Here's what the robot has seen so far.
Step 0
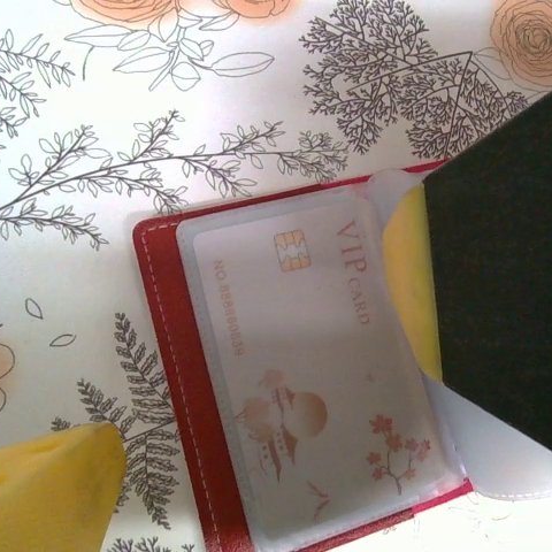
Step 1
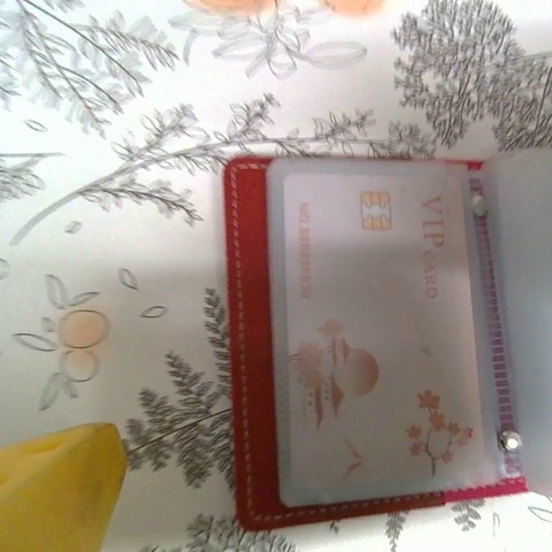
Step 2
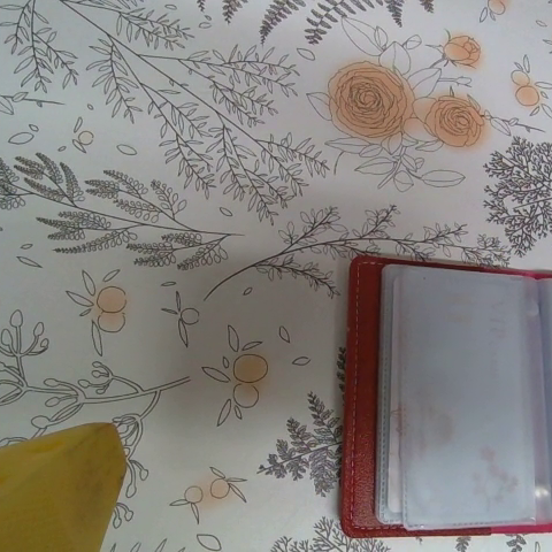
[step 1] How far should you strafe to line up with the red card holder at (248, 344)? 27mm to the left, approximately.
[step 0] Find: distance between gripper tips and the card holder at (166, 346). 63mm, roughly.
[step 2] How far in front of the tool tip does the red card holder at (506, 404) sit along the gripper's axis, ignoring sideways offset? That'd be 66mm.
